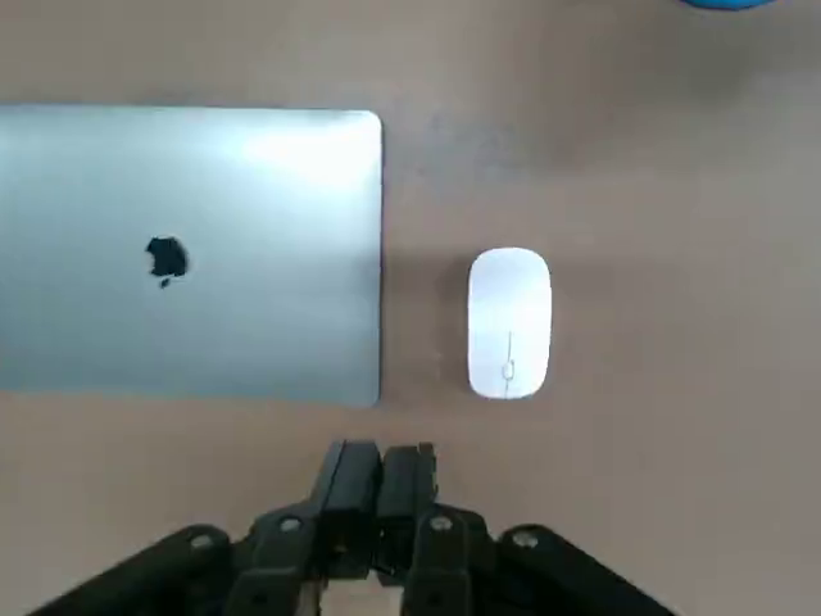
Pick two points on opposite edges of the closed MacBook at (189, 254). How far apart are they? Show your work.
True span ≈ 21.2 cm
Opposite edges: (188, 395), (192, 108)
Apparent span = √((192 - 188)² + (395 - 108)²) = 287 px
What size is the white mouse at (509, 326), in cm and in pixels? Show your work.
True span ≈ 11.2 cm
Opposite edges: (509, 248), (509, 399)
Apparent span = 399 - 248 = 151 px
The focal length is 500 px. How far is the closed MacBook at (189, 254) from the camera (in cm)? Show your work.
Depth = focal length · true span / apparent span = 500 · 21.2 / 287 = 36.9 cm
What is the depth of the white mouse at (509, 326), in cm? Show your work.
Depth = focal length · true span / apparent span = 500 · 11.2 / 151 = 37.1 cm
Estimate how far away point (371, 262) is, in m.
0.356
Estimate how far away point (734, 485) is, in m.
0.395
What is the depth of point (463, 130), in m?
0.339
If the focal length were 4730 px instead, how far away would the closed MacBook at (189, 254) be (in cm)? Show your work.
Depth = focal length · true span / apparent span = 4730 · 21.2 / 287 = 349.4 cm
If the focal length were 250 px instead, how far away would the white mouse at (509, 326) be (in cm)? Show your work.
Depth = focal length · true span / apparent span = 250 · 11.2 / 151 = 18.5 cm
